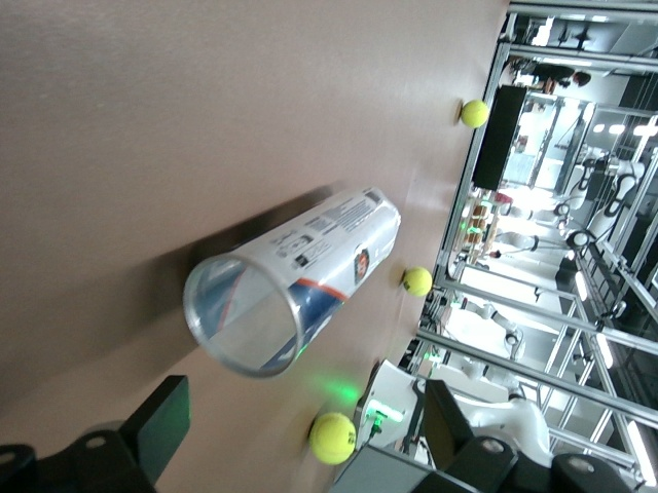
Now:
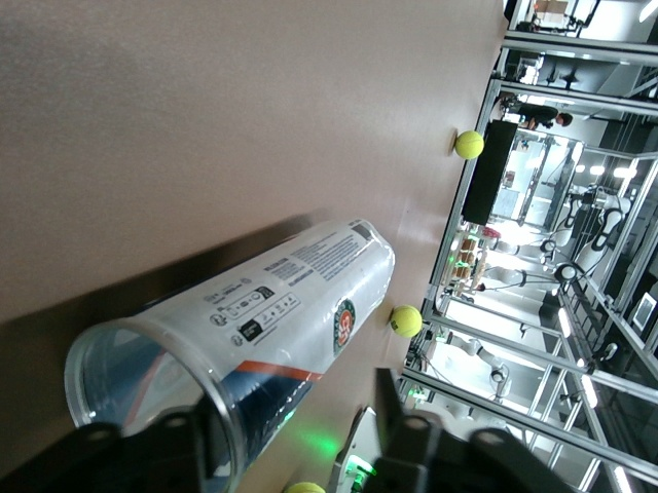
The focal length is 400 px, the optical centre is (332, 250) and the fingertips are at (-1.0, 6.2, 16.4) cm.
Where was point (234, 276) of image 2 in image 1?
[286, 229]
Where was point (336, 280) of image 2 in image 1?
[355, 232]
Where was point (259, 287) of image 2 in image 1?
[303, 235]
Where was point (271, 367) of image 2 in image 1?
[316, 284]
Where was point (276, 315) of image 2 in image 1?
[316, 253]
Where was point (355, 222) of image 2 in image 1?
[367, 189]
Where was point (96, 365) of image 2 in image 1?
[202, 287]
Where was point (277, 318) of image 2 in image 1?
[316, 255]
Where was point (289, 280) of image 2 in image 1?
[322, 231]
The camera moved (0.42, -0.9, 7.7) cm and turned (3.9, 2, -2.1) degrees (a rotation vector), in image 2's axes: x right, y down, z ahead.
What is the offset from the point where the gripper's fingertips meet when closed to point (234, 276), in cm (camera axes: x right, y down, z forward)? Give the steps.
Same point in image 1: (286, 229)
Lens distortion: small
Without the rotation = (286, 229) rotated by (-3.9, -2, 2.1) degrees = (272, 254)
Disparity in x = 272 - 234 = 38 px
Pixels from centre = 272 - 332 = -60 px
Depth = (focal length · move right - pixels from centre · move ahead) / disparity = (400 · 0.42 - (-60) · 7.7) / 38 = (168 - (-462)) / 38 = 630 / 38 = 16.6 cm
Right of the camera = (x - centre x) · depth / focal length = (234 - 332) · 16.6 / 400 = -4.1 cm
Down from the camera = (y - centre y) · depth / focal length = (276 - 250) · 16.6 / 400 = 1.1 cm
From the fingertips = (right, down, depth) - fingertips = (-4.1, 1.1, 16.6) - (-1.0, 6.2, 16.4) = (-3.1, -5.1, 0.2) cm
Between the fingers? no
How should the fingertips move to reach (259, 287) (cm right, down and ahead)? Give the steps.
Same point in image 1: (303, 235)
Lens distortion: small
Without the rotation = (303, 235) rotated by (-3.9, -2, 2.1) degrees = (289, 261)
Disparity in x = 289 - 259 = 30 px
Pixels from centre = 289 - 332 = -43 px
Depth = (focal length · move right - pixels from centre · move ahead) / disparity = (400 · 0.42 - (-43) · 7.7) / 30 = (168 - (-331.1)) / 30 = 499.1 / 30 = 16.6 cm
Right of the camera = (x - centre x) · depth / focal length = (259 - 332) · 16.6 / 400 = -3.0 cm
Down from the camera = (y - centre y) · depth / focal length = (287 - 250) · 16.6 / 400 = 1.5 cm
From the fingertips = (right, down, depth) - fingertips = (-3.0, 1.5, 16.6) - (-1.0, 6.2, 16.4) = (-2.0, -4.7, 0.2) cm
Between the fingers? no
